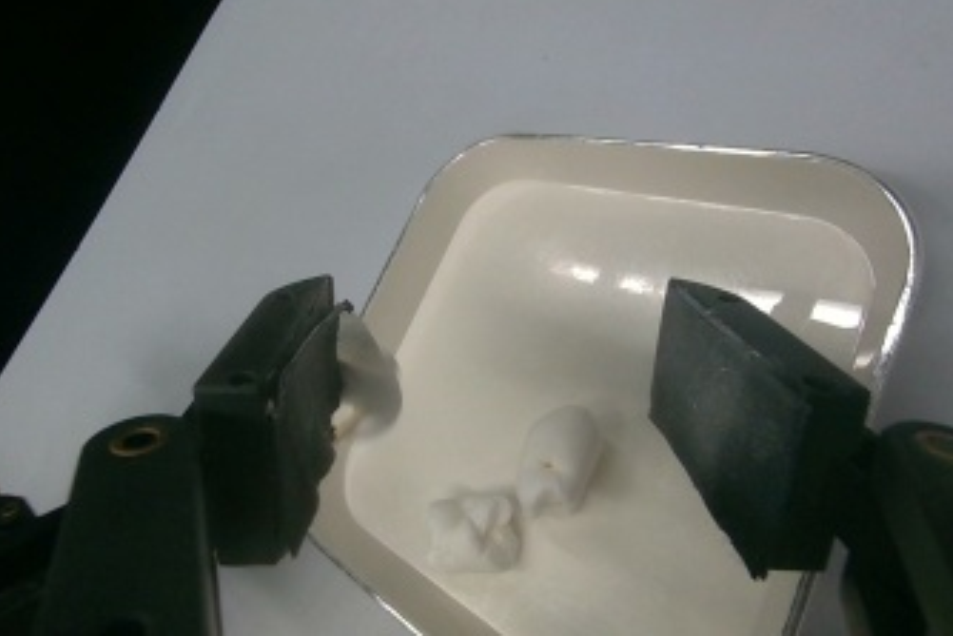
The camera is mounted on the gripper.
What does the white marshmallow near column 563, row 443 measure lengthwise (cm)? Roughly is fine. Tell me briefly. 3 centimetres.
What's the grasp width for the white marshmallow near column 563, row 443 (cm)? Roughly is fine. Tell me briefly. Close to 2 centimetres.
